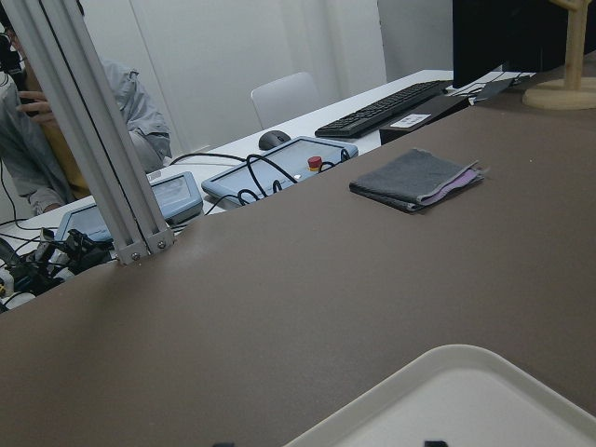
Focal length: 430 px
From the viewpoint, the spot at pixel 204,103 is farther than the spot at pixel 135,89 by approximately 1.21 m.
Relative to the camera, the spot at pixel 43,280 sits at a depth of 0.69 m.
Comparing the spot at pixel 202,158 with the spot at pixel 162,16, the nearer to the camera is the spot at pixel 202,158.
